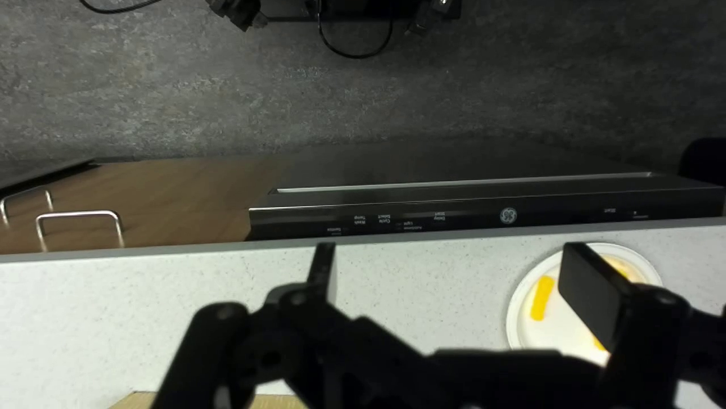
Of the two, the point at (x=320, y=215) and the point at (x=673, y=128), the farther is the point at (x=673, y=128).
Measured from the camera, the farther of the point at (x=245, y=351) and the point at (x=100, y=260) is the point at (x=100, y=260).
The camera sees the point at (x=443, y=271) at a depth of 46.1 cm.
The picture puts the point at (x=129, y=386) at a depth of 48.7 cm.
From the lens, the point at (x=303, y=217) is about 46.4 cm away.
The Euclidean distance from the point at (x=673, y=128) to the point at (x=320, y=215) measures 134.4 cm.
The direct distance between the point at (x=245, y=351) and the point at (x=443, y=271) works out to 37.6 cm.
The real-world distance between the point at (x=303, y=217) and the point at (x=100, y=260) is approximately 21.7 cm.
